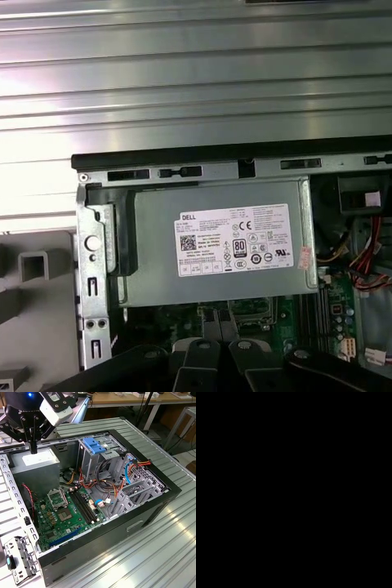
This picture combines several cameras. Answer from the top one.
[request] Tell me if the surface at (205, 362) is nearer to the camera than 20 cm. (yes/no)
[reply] yes
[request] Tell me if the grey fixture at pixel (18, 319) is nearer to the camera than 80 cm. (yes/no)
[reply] yes
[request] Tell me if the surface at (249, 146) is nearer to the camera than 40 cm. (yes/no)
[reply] yes
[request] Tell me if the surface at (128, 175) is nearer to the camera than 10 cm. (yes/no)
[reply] no
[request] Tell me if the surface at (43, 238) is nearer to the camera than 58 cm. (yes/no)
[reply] yes
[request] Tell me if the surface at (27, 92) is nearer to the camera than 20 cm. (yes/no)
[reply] no
